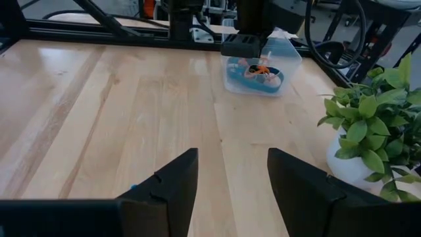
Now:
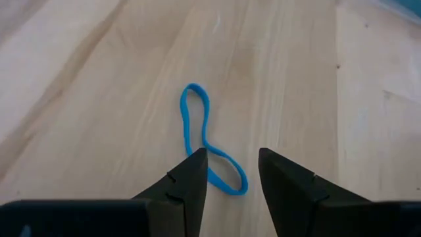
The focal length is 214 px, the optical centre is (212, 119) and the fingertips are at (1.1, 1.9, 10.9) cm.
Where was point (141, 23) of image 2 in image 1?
[97, 160]
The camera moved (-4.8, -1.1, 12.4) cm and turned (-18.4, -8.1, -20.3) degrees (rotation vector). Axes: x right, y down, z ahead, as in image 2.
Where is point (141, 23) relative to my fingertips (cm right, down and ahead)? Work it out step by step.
Same point in image 1: (97, 160)
Lens distortion: small
Without the rotation = (97, 160) rotated by (18.4, 8.1, 20.3) degrees = (137, 56)
Shift in y = 56 − 23 = 33 px
Pixels from centre = 56 − 119 = -63 px
Depth = (focal length × move down − pixels from centre × move ahead) / shift = (214 × (-1.1) − (-63) × 12.4) / 33 = (-235.4 − (-781.2)) / 33 = 545.8 / 33 = 16.5 cm
Right of the camera = (x − centre x) × depth / focal length = (141 − 212) × 16.5 / 214 = -5.5 cm
Down from the camera = (y − centre y) × depth / focal length = (23 − 119) × 16.5 / 214 = -7.4 cm
From the fingertips = (right, down, depth) − fingertips = (-5.5, -7.4, 16.5) − (1.1, 1.9, 10.9) = (-6.6, -9.3, 5.6) cm
Between the fingers? no
